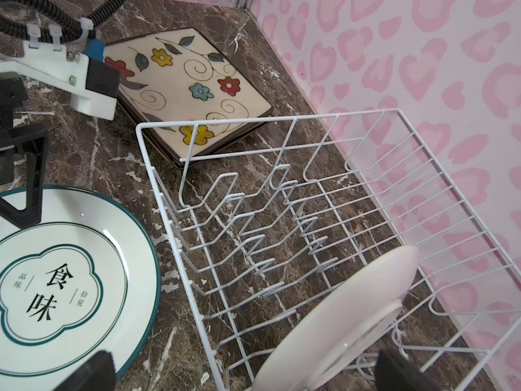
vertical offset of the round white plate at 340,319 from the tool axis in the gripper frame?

It's 6.4 cm down.

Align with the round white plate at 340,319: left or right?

Going by the photo, right.

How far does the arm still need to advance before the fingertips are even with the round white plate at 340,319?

Something like 8.0 cm.

